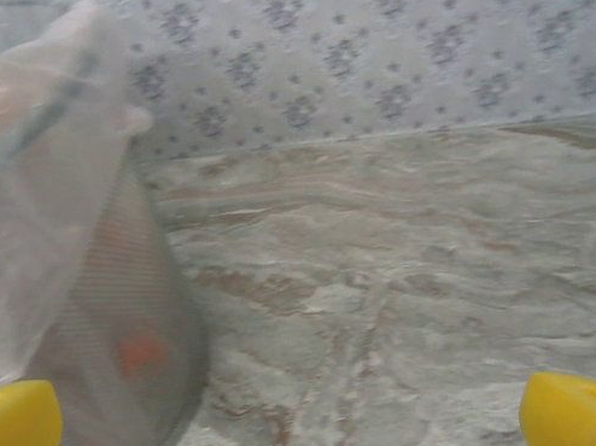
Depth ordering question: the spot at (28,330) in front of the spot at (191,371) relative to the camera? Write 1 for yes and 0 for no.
1
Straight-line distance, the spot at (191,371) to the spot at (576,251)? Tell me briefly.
Best guess: 354 mm.
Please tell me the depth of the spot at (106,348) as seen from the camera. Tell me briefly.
Looks like 262 mm.
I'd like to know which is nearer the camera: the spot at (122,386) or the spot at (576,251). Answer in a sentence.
That's the spot at (122,386).
